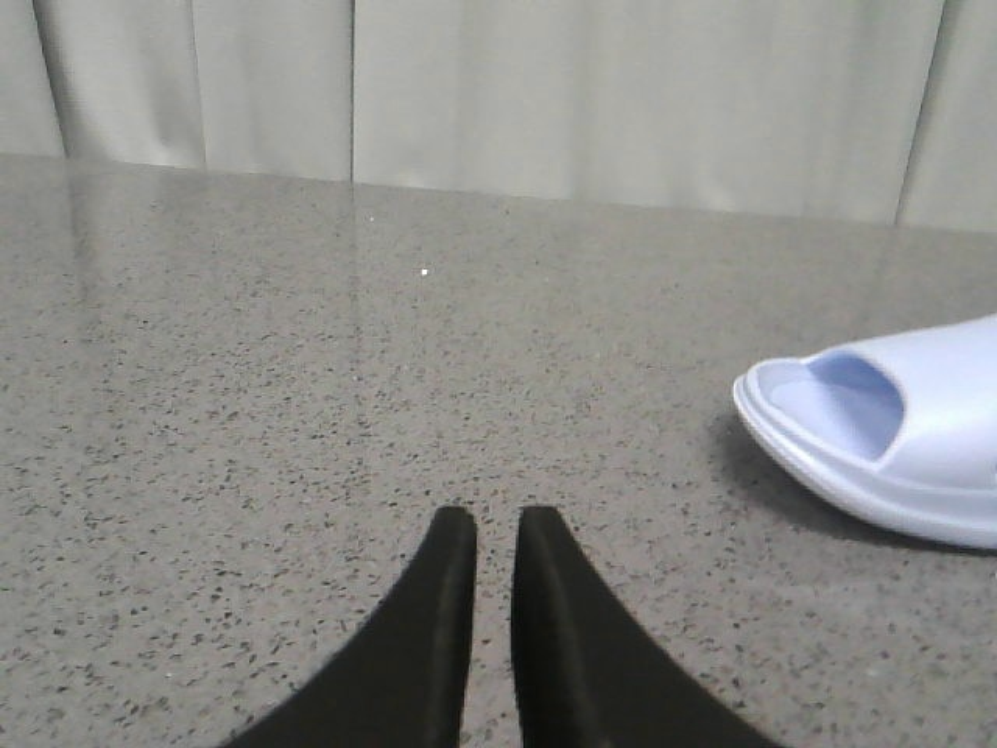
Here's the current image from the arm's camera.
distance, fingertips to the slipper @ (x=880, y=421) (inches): 8
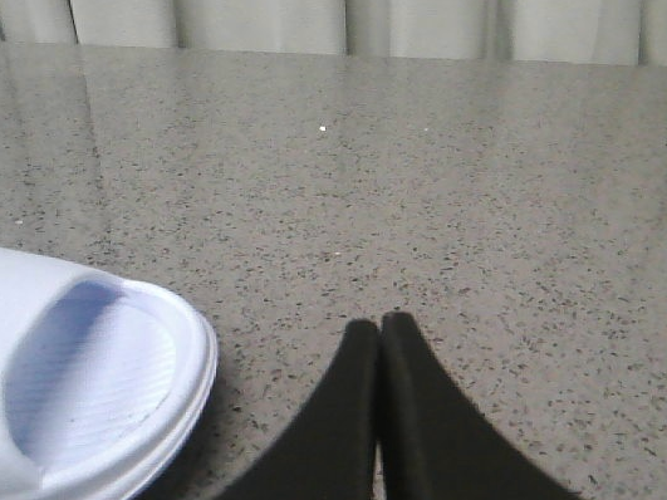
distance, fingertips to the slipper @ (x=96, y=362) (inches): 5
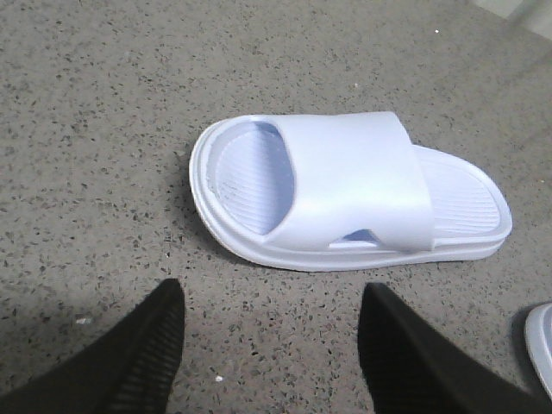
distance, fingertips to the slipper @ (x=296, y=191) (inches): 4
